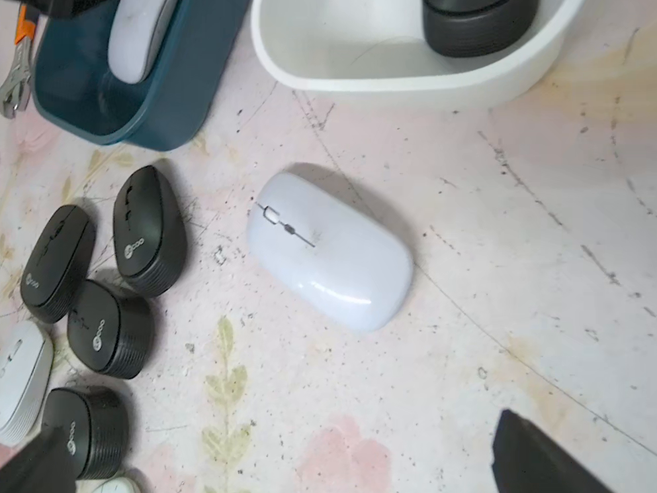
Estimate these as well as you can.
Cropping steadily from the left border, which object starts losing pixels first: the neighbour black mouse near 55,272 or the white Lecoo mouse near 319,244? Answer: the neighbour black mouse
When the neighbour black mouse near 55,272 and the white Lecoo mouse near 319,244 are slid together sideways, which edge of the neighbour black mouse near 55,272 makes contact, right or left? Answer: right
